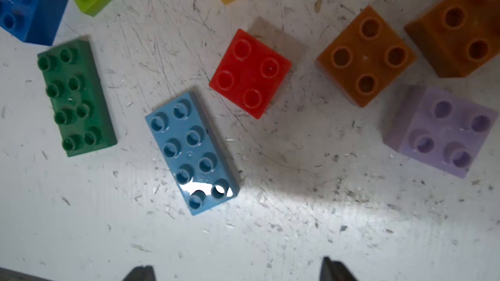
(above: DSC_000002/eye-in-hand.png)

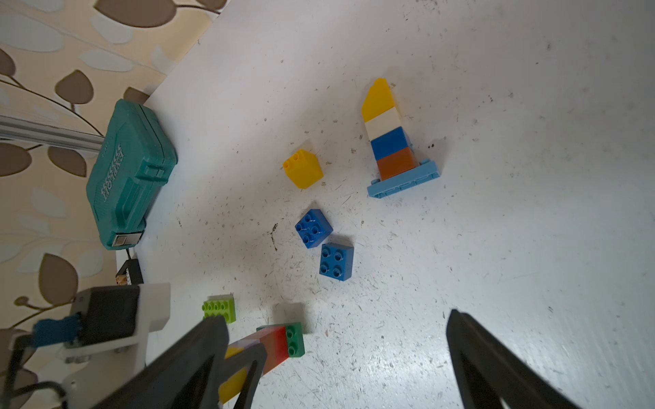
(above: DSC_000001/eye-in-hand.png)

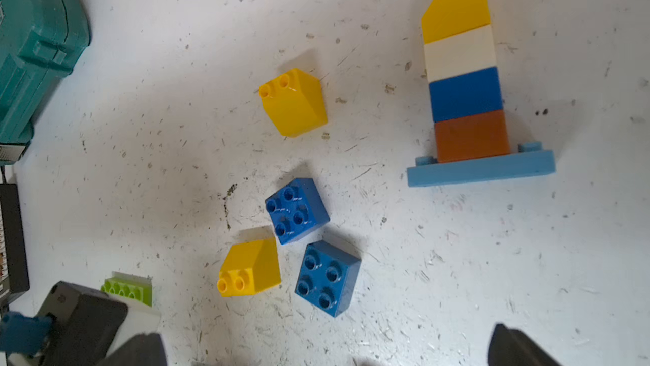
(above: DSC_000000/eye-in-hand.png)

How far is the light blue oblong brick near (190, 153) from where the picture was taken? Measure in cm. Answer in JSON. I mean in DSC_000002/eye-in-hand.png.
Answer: {"answer_cm": 15.9}
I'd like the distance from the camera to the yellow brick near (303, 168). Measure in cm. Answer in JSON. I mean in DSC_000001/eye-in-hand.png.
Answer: {"answer_cm": 27.0}
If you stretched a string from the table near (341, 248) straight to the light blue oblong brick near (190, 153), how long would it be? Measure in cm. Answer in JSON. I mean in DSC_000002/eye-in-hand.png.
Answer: {"answer_cm": 10.4}
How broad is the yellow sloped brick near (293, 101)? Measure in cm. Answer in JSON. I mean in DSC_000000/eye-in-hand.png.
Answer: {"answer_cm": 4.0}
